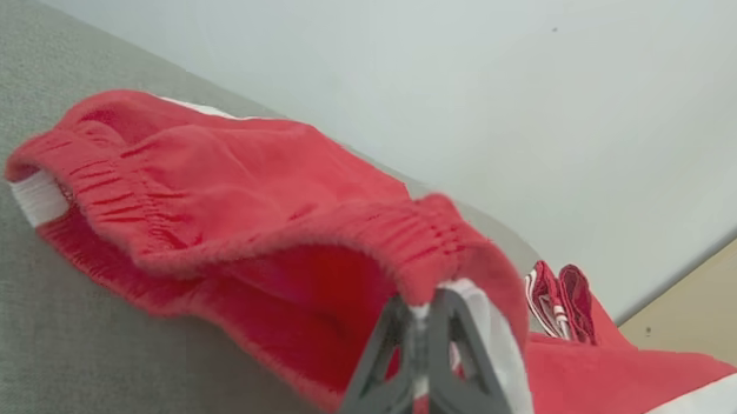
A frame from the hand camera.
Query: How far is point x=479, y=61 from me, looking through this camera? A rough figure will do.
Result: about 74 centimetres
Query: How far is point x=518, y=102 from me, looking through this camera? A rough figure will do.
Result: about 81 centimetres
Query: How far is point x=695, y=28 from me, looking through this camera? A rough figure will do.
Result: about 82 centimetres
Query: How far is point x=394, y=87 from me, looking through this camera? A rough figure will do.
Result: about 72 centimetres
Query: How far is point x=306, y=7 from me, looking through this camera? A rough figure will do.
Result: about 62 centimetres
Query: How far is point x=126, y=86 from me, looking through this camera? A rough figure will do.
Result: about 36 centimetres
